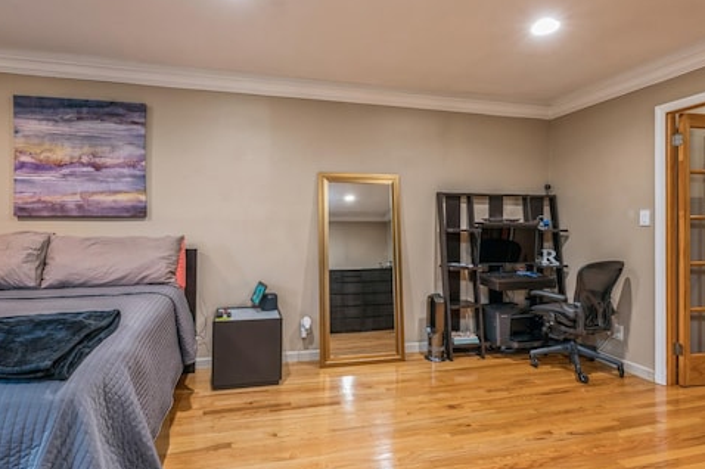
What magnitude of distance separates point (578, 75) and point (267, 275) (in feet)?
10.1

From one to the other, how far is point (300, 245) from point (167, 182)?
120 centimetres

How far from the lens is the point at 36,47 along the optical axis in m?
2.69

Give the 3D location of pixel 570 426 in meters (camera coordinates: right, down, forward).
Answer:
(1.27, 1.13, 2.44)

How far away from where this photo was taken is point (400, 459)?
207 centimetres

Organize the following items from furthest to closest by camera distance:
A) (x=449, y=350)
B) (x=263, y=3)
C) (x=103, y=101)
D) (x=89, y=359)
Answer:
(x=449, y=350) → (x=103, y=101) → (x=263, y=3) → (x=89, y=359)

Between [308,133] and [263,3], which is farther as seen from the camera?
[308,133]

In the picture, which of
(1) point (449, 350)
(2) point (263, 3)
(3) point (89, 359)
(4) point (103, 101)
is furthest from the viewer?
(1) point (449, 350)

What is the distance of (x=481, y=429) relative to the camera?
7.84ft

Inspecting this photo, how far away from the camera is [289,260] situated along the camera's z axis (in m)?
3.46

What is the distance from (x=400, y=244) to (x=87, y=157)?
8.69ft

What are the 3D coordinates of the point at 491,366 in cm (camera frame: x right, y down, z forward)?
(117, 112, 347)

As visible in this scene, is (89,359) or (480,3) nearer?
(89,359)

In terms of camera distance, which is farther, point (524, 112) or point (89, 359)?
point (524, 112)

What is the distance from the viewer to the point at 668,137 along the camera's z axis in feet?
10.2

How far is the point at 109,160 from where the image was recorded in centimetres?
297

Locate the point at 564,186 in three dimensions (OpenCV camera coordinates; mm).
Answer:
(2093, -481, 4078)

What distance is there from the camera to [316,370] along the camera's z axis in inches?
131

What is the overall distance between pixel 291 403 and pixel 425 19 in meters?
2.60

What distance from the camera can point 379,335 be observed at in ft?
11.9

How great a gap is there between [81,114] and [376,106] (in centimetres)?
240

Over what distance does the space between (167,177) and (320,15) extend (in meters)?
1.75

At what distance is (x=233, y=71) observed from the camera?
125 inches
